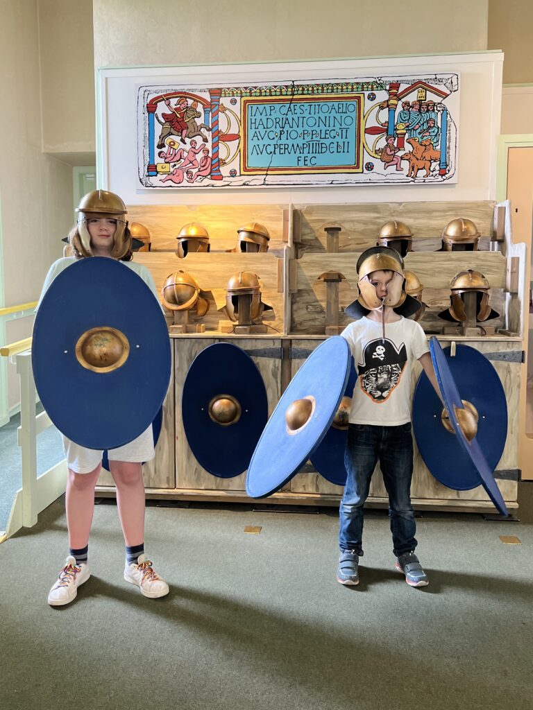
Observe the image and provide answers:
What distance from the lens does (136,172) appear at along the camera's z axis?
383 cm

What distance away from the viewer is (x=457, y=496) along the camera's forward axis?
3062 millimetres

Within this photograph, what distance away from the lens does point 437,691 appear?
1.71 m

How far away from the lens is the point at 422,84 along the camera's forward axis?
3.54 meters

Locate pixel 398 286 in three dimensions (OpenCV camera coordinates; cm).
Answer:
(50, -26, 230)

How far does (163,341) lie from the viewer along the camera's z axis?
2059 millimetres

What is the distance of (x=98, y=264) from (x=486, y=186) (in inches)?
99.2

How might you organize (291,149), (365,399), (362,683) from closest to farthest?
(362,683) < (365,399) < (291,149)

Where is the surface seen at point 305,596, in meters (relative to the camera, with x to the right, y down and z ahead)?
(0.14, 0.89, 2.26)

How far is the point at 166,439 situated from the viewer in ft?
10.5

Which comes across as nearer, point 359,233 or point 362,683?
point 362,683

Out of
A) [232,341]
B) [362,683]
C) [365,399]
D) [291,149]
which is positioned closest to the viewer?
[362,683]

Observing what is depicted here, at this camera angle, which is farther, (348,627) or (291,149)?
(291,149)

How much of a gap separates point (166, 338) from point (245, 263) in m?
1.35

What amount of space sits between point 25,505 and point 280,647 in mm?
1529

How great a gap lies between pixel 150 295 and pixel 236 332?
1135 millimetres

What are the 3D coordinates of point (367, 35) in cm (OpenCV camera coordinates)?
(60, -191, 366)

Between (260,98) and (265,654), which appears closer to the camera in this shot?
(265,654)

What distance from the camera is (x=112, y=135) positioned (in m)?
3.84

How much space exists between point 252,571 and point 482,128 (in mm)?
2776

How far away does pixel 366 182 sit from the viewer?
3635 mm

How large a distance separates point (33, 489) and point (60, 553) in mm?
463

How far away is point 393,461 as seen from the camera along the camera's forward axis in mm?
2348
